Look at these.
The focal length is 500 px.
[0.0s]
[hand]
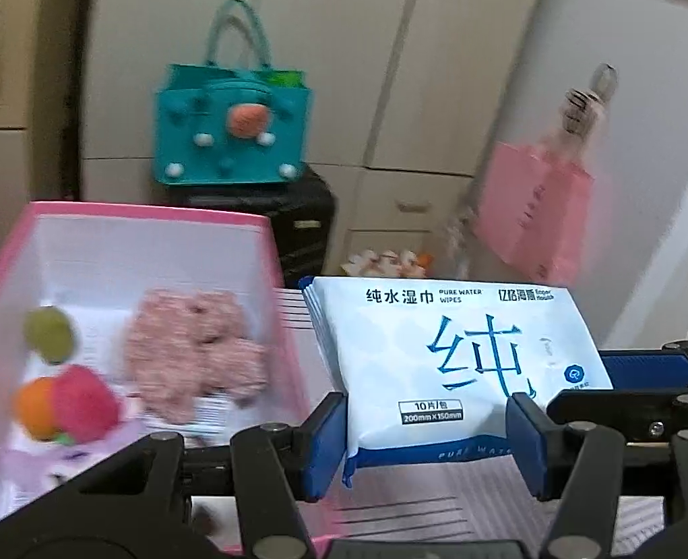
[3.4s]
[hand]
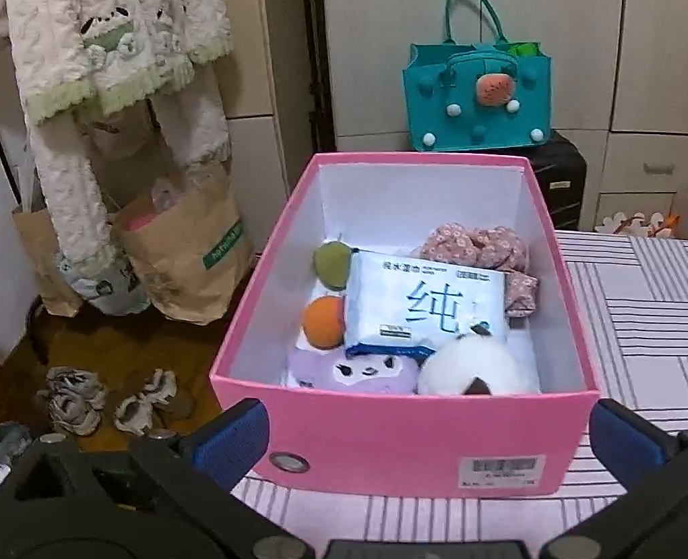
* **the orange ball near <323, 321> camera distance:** 41 centimeters
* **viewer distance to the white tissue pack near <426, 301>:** 37 centimeters
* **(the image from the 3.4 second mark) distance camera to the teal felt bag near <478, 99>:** 90 centimeters
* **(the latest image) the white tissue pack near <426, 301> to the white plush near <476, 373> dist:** 9 centimeters
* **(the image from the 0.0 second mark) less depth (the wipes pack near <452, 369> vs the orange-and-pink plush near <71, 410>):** the wipes pack
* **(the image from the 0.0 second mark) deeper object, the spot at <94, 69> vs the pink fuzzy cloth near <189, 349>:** the spot at <94, 69>
